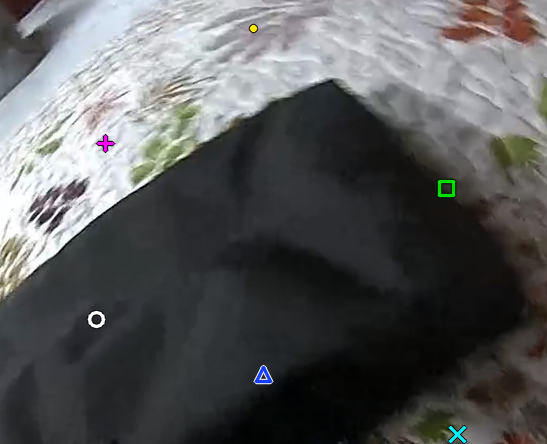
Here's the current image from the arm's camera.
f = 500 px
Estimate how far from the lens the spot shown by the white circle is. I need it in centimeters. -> about 23.5 centimetres
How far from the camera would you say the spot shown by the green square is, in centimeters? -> about 21.9 centimetres
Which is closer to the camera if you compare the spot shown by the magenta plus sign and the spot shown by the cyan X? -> the spot shown by the cyan X
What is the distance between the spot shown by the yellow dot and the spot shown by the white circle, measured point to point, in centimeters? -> about 31.6 centimetres
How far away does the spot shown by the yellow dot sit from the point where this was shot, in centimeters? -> about 44.1 centimetres
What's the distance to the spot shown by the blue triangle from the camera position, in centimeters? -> about 15.6 centimetres
